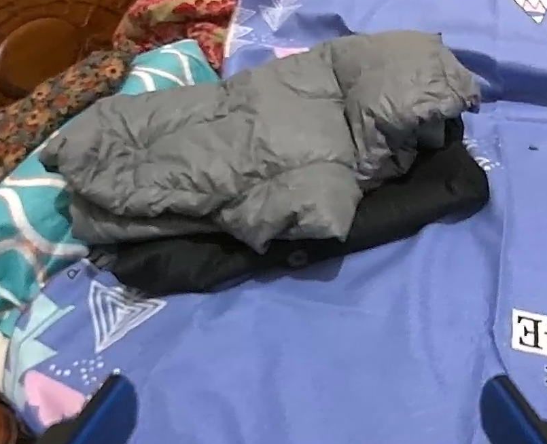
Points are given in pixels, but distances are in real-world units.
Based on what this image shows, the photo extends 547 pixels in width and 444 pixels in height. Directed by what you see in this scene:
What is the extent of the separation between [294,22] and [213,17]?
0.495 ft

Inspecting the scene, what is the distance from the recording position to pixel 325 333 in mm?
311

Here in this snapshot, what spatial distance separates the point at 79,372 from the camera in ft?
1.130

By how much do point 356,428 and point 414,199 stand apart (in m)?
0.210

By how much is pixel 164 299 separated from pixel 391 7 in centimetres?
56.3

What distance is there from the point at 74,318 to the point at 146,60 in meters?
0.444

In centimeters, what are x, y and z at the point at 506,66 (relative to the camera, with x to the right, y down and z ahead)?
(31.1, -22.3, 48.5)

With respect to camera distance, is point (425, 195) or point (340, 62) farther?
point (340, 62)

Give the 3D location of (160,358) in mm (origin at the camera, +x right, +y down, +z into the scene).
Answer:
(-97, 112, 332)

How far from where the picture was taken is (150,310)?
38.3 centimetres

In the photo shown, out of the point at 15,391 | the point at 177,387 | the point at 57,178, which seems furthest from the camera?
the point at 57,178

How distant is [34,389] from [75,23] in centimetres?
77.5

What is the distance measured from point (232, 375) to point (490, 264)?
0.227 meters

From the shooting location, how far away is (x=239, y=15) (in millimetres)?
704

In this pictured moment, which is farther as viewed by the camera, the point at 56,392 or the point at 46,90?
the point at 46,90

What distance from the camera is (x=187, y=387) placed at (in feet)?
0.989

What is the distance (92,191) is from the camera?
35.9 centimetres

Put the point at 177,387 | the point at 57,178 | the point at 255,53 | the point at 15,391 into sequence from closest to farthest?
the point at 177,387 < the point at 15,391 < the point at 57,178 < the point at 255,53

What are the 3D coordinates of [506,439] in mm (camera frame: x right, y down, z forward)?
(55, 50, 78)

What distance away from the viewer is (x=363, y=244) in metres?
0.364

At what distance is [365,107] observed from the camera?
1.170 feet

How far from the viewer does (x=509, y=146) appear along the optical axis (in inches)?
17.22
